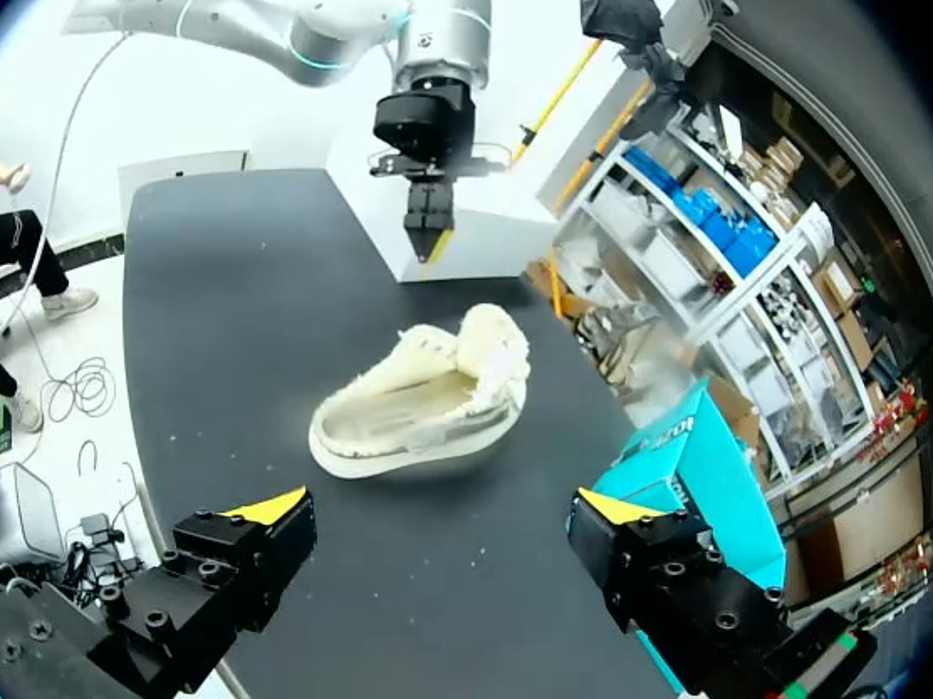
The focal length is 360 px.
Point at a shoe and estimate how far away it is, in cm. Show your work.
Position in the image: (447, 393)
Edges: (400, 340), (439, 458)
Size in the image = sqrt((439 - 400)^2 + (458 - 340)^2) = 124 px
True size ≈ 11.6 cm
Distance = focal length * true size / size in the image = 360 * 11.6 / 124 = 33.7 cm
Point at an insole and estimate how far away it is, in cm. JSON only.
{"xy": [368, 418], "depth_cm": 33.1}
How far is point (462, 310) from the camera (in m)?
0.541
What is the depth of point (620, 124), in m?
1.472
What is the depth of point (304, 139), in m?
1.183
